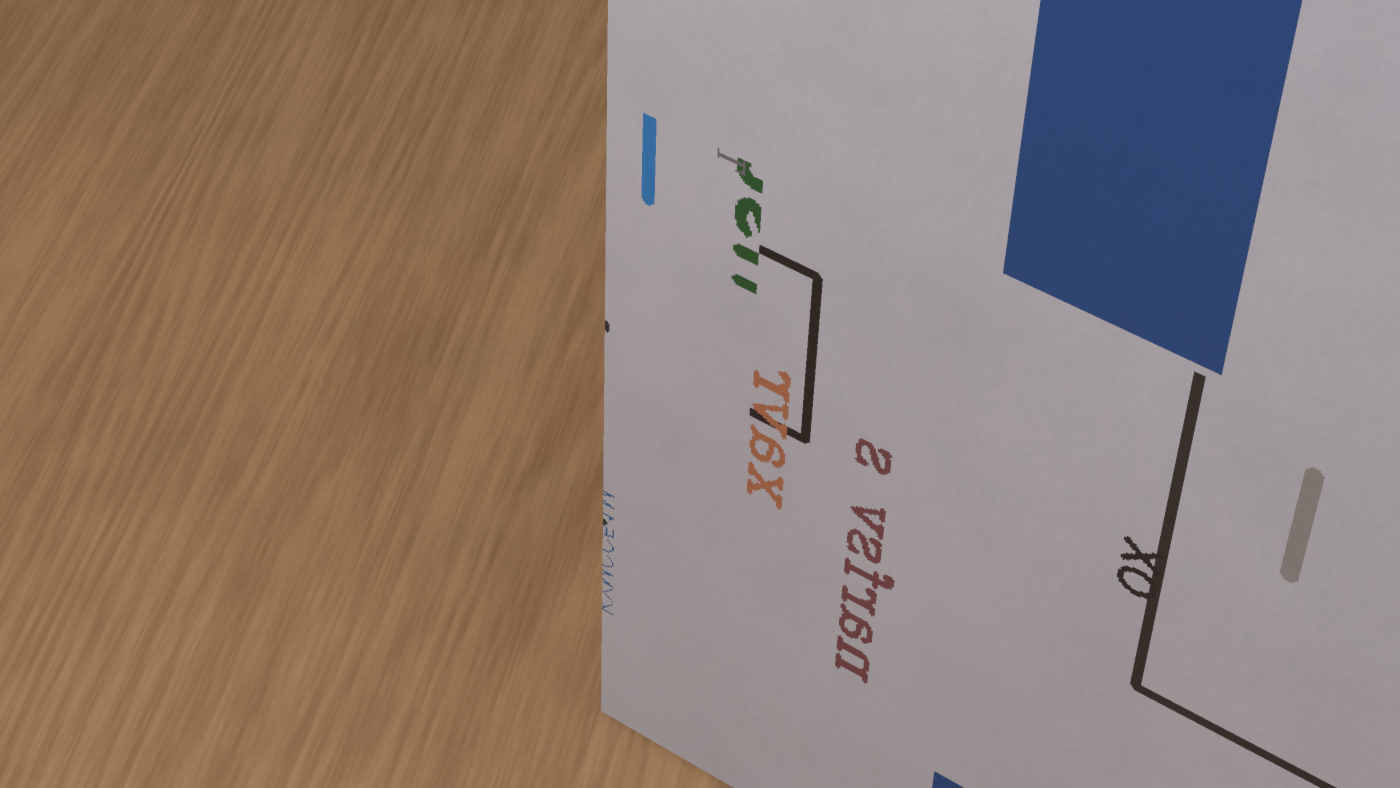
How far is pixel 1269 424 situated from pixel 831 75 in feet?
0.216

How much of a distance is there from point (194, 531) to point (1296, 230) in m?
0.227

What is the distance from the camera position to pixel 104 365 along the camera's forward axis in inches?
19.75

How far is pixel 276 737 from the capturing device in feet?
1.448

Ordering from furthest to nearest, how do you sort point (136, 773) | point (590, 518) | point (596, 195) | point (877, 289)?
point (596, 195)
point (590, 518)
point (136, 773)
point (877, 289)

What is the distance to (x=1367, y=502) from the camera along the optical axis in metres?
0.323

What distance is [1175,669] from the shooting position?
0.359m

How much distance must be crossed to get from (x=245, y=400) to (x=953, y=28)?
0.211 meters

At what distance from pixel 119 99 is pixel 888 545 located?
239mm

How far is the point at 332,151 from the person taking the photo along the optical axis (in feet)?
1.795

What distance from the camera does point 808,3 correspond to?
0.332 m

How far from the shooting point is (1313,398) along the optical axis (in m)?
0.319

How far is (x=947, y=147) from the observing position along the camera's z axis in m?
0.332

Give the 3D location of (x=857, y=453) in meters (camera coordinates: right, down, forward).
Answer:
(0.021, 0.008, 0.373)

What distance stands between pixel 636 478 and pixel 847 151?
81 mm

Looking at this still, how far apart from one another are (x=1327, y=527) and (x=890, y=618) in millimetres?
77

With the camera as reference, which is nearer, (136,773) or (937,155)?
(937,155)

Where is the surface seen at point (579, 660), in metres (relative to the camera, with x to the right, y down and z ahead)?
(-0.019, 0.043, 0.455)

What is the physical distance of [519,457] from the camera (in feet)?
1.601

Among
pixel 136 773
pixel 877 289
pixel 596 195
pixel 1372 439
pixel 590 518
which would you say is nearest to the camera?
pixel 1372 439

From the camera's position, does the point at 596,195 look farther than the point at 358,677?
Yes

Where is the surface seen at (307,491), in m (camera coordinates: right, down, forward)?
(-0.067, 0.017, 0.480)

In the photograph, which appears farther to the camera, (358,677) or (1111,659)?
(358,677)
